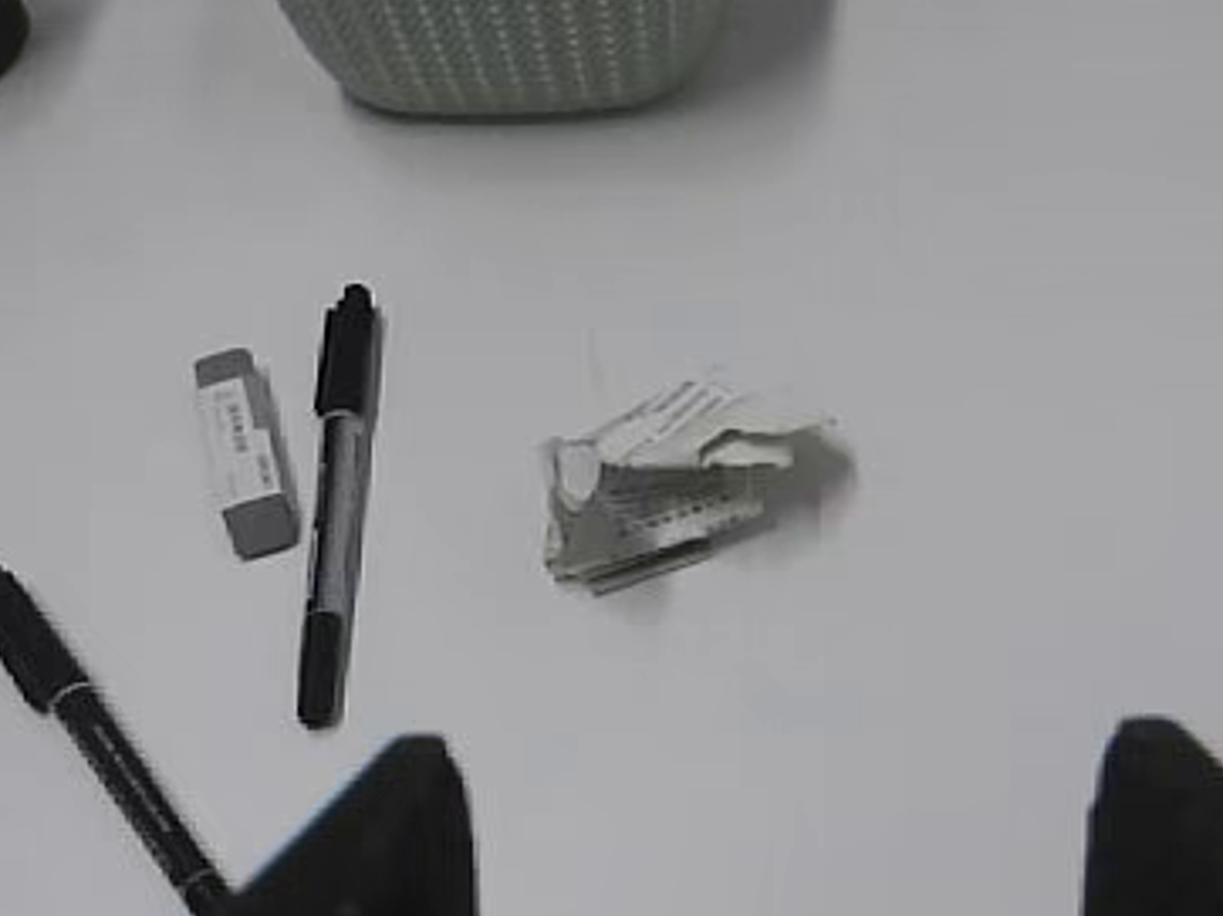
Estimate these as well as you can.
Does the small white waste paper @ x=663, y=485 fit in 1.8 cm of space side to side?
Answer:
no
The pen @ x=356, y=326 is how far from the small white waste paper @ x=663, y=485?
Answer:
10.9 cm
